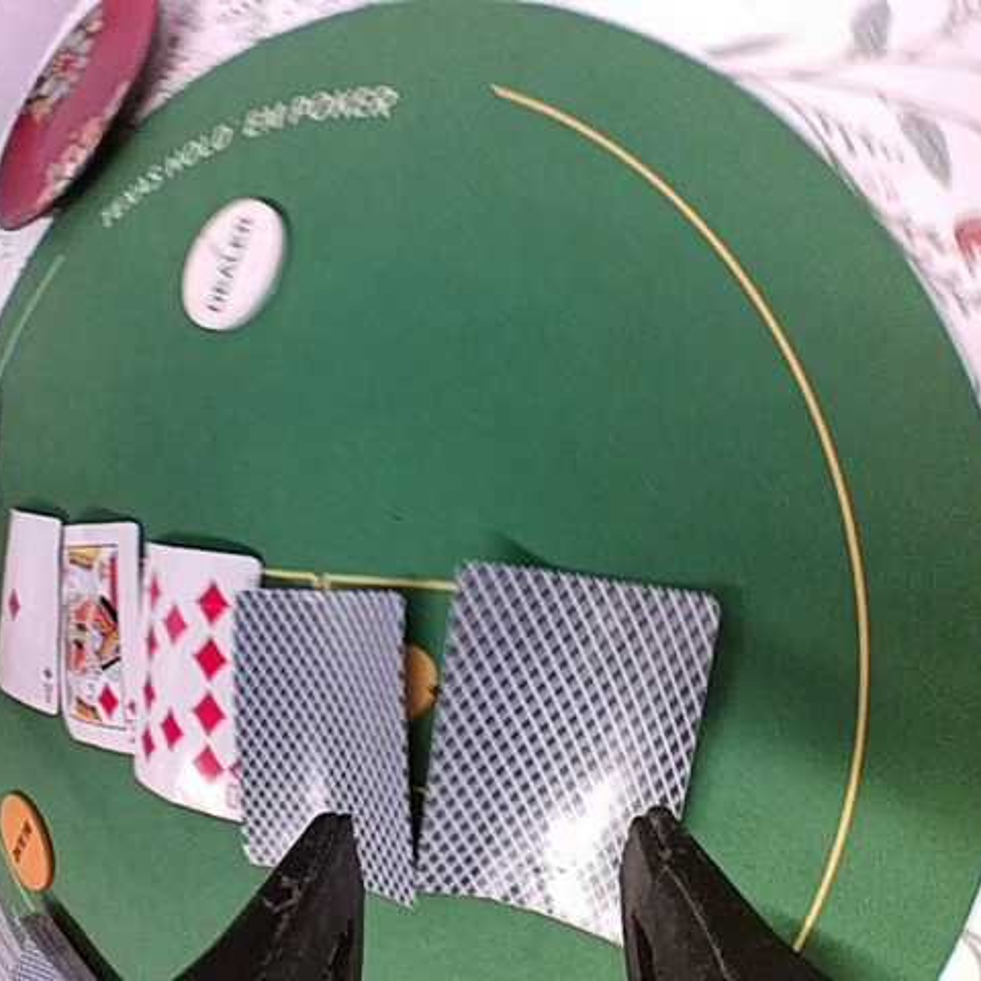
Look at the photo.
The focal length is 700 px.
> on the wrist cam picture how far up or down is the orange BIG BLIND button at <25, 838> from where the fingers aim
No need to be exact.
down by 17 centimeters
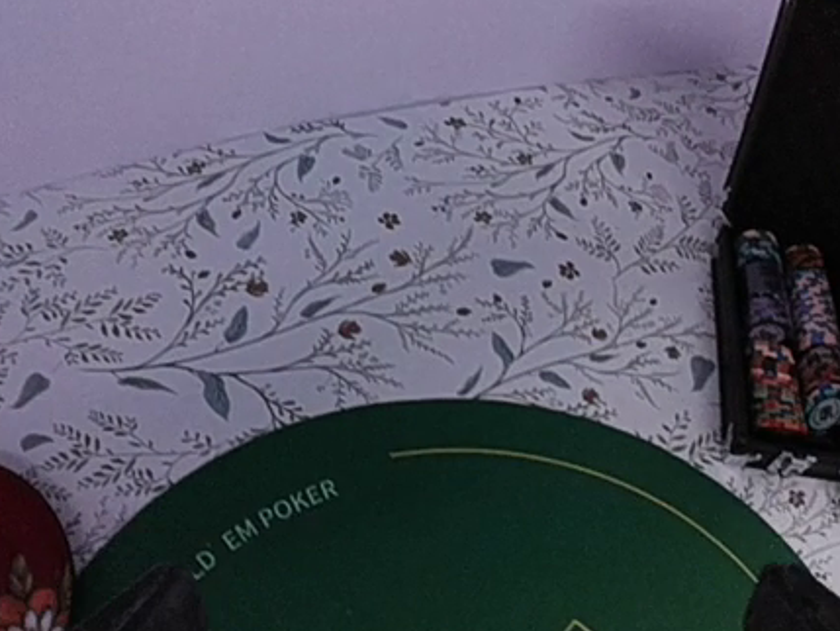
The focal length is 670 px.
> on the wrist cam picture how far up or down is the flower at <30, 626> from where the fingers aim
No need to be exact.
down by 19 centimeters
